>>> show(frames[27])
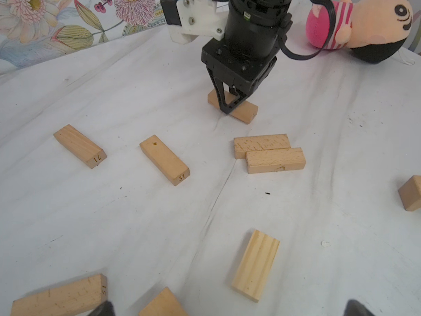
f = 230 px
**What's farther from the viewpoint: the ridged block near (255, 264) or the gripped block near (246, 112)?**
the gripped block

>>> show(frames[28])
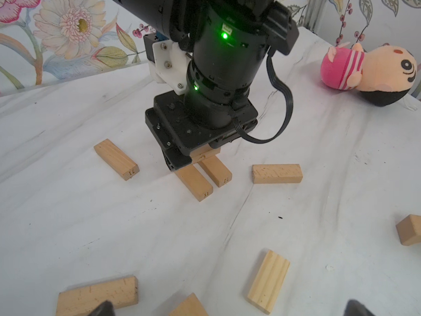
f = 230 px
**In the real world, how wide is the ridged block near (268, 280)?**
0.031 m

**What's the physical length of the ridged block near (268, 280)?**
0.060 m

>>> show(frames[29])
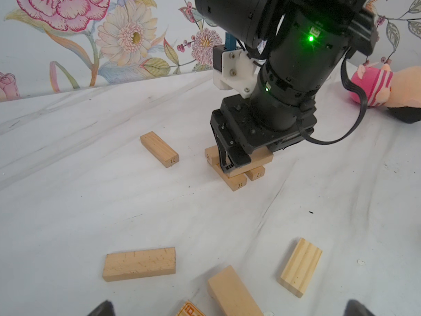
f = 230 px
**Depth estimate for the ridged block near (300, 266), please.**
0.268 m

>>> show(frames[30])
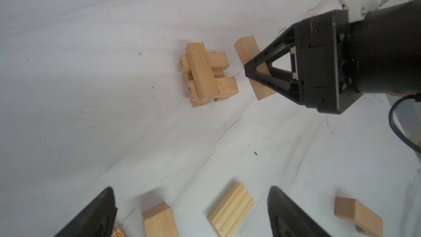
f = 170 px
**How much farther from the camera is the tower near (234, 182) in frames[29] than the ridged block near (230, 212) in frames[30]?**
0.127 m

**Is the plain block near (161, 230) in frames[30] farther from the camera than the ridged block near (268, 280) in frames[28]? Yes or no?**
no

